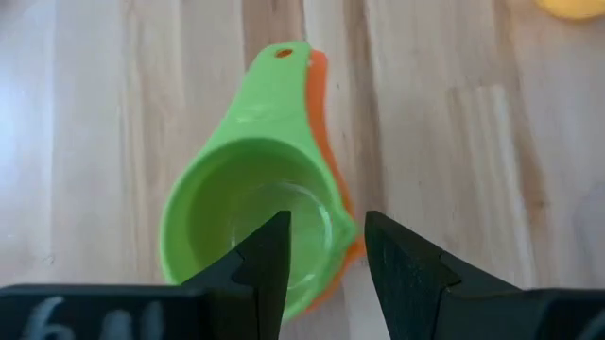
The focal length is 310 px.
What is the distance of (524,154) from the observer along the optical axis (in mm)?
203

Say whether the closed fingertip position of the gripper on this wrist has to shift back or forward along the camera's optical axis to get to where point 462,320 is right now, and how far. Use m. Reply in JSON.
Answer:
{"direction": "back", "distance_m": 0.057}

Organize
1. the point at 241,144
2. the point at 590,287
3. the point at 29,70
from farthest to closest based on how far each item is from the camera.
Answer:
1. the point at 29,70
2. the point at 590,287
3. the point at 241,144

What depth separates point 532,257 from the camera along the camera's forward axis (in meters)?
0.195

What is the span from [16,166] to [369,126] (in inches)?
9.44

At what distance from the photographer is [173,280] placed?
0.378 ft

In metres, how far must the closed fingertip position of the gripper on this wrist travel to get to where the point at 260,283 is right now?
0.053

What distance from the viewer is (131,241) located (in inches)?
7.82

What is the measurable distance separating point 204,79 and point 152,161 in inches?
2.58

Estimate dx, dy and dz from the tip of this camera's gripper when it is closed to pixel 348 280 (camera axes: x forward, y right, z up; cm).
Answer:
(8.5, 1.8, -5.0)

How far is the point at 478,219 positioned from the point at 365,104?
10.6 centimetres

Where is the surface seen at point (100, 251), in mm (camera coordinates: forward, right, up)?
(198, -133, -52)

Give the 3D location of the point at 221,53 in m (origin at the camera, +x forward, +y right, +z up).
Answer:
(0.213, -0.058, 0.083)

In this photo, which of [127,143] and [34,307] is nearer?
[34,307]

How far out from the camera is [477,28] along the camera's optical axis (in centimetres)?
21.3

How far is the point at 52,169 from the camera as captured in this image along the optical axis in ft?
0.671

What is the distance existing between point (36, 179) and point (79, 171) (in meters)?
0.030

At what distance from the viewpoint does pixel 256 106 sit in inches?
5.40

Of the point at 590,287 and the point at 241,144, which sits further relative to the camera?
the point at 590,287

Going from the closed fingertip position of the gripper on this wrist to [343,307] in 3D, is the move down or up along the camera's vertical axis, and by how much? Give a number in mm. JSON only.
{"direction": "down", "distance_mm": 66}

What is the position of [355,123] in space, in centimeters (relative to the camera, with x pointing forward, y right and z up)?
(20.6, 3.5, 3.3)

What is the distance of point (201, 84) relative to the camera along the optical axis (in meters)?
0.210

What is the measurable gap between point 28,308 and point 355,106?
0.195 meters

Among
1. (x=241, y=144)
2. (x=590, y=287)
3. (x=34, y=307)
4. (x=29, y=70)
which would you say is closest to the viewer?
(x=34, y=307)

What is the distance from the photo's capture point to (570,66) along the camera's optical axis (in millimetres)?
209

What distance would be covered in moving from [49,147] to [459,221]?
0.279 m
